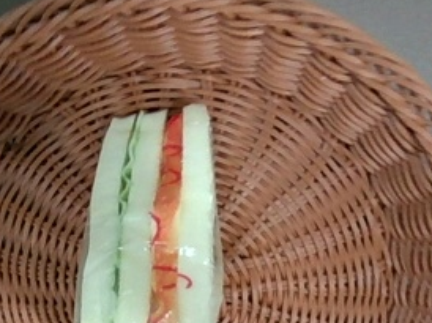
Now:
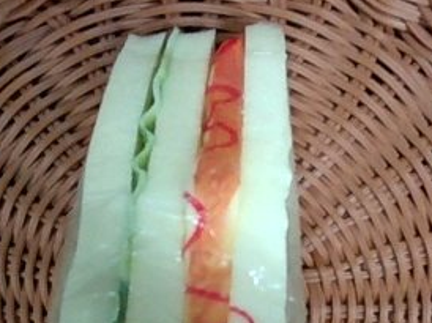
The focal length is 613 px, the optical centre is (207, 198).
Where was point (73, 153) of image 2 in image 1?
[84, 196]
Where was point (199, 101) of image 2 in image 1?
[157, 156]
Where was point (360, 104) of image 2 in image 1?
[267, 147]
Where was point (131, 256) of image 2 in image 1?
[120, 249]
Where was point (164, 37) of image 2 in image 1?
[135, 117]
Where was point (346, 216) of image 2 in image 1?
[266, 221]
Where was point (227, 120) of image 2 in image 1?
[174, 166]
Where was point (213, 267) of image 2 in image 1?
[167, 252]
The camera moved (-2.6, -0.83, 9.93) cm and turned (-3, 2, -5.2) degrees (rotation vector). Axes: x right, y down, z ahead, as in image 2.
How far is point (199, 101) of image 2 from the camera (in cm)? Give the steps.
In image 1: (157, 156)
Lens distortion: small
Corrected for the turn = (157, 156) rotated by (3, -2, 5.2) degrees = (141, 118)
Parallax in x = 141 - 199 = -58 px
Pixels from centre = 141 - 207 = -66 px
Depth = (focal length * move right - pixels from centre * move ahead) / parallax = (613 * (-2.6) - (-66) * 9.93) / (-58) = (-1593.8 - (-655.38)) / (-58) = -938.42 / (-58) = 16.2 cm
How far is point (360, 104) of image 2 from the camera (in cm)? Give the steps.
In image 1: (267, 147)
Lens distortion: small
Corrected for the turn = (267, 147) rotated by (3, -2, 5.2) degrees = (252, 119)
Parallax in x = 252 - 360 = -108 px
Pixels from centre = 252 - 207 = 45 px
Depth = (focal length * move right - pixels from centre * move ahead) / parallax = (613 * (-2.6) - 45 * 9.93) / (-108) = (-1593.8 - 446.85) / (-108) = -2040.65 / (-108) = 18.9 cm
